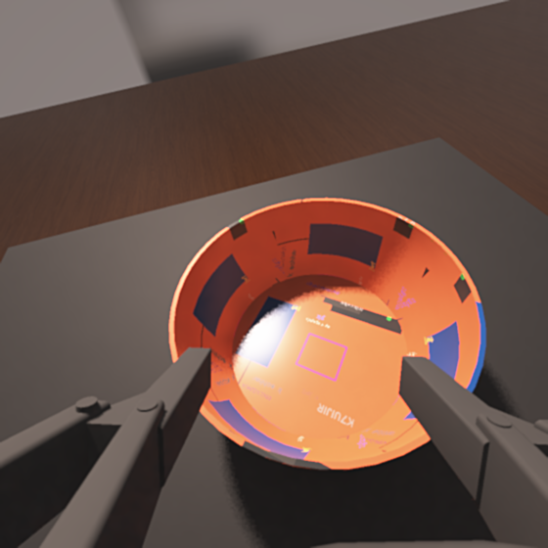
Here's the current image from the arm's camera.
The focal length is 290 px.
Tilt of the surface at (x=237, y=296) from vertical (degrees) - 24 degrees
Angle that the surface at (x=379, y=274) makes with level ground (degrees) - 67 degrees
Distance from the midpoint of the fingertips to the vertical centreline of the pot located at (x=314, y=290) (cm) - 6.1 cm
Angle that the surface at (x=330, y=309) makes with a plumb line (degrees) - 90 degrees
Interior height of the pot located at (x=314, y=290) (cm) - 7.1 cm
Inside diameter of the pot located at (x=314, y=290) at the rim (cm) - 17.5 cm
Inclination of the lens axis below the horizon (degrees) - 51 degrees
